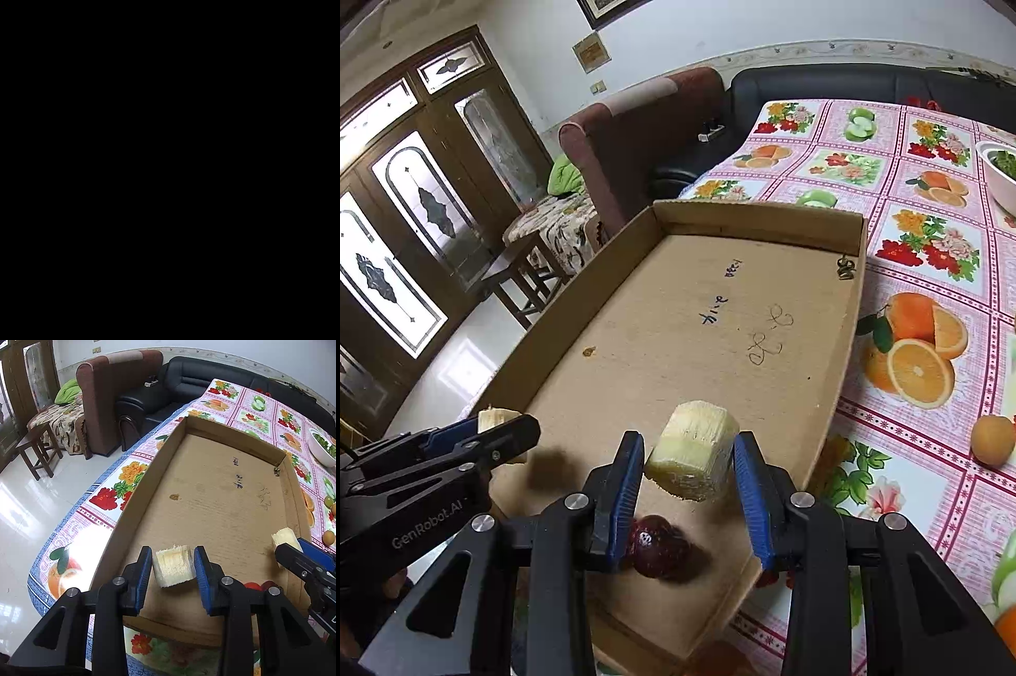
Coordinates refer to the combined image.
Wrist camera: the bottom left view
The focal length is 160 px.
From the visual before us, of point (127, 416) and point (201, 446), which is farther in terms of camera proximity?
point (127, 416)

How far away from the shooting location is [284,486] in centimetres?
21.6

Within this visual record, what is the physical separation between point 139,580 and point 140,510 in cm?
9.6

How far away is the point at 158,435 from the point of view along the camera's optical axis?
273mm

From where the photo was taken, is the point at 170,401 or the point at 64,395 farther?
the point at 64,395

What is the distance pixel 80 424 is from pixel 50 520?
0.839m

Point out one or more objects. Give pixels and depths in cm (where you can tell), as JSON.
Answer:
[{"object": "small wooden stool", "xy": [39, 448]}, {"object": "shallow cardboard tray", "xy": [141, 505], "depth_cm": 16.8}]

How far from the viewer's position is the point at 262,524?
178mm

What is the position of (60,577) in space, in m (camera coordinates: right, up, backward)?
(-0.116, -0.074, -0.131)

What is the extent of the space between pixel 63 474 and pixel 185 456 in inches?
59.41

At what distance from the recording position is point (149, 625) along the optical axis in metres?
0.100

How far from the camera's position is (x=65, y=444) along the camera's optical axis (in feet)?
4.446

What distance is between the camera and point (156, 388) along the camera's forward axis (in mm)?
1140

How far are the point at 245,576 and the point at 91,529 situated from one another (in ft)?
0.578

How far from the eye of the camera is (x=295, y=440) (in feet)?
1.080

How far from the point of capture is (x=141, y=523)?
172mm

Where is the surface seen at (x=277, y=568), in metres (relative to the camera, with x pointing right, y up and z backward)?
(0.129, -0.071, -0.146)

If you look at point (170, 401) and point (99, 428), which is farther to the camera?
point (170, 401)
